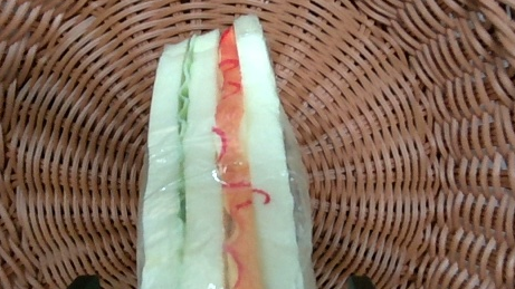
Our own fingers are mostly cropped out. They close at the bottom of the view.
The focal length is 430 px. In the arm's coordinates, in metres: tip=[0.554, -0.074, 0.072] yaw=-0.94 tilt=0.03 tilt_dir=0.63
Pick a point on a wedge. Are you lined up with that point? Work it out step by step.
Wedge: pixel (227, 229)
Going straight down, the gripper lands at: (227, 285)
Error right in the image ≈ 0.003 m
Error up in the image ≈ 0.033 m
Image right, in the arm's axes = (cos(yaw), sin(yaw)) = (cos(-0.94), sin(-0.94)) = (0.590, -0.808)
Image up, in the arm's axes = (-sin(yaw), cos(yaw)) = (0.808, 0.590)
Move = error right * image right + error up * image up = 0.003 * (0.590, -0.808) + 0.033 * (0.808, 0.590) = (0.028, 0.017) m
Target = tip + move = (0.554, -0.074) + (0.028, 0.017) = (0.582, -0.057) m
Distance to move = sqrt(0.028^2 + 0.017^2) = 0.033 m
Lined up (within 0.02 m)? 0.033 >= 0.02, so no
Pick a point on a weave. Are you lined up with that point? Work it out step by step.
Weave: pixel (435, 97)
Going straight down, the gripper lands at: (227, 285)
Error right in the image ≈ 0.097 m
Error up in the image ≈ 0.068 m
Image right, in the arm's axes = (cos(yaw), sin(yaw)) = (cos(-0.94), sin(-0.94)) = (0.590, -0.808)
Image up, in the arm's axes = (-sin(yaw), cos(yaw)) = (0.808, 0.590)
Move = error right * image right + error up * image up = 0.097 * (0.590, -0.808) + 0.068 * (0.808, 0.590) = (0.112, -0.038) m
Target = tip + move = (0.554, -0.074) + (0.112, -0.038) = (0.666, -0.112) m
Distance to move = sqrt(0.112^2 + (-0.038)^2) = 0.118 m
Lined up (within 0.02 m)? 0.118 >= 0.02, so no
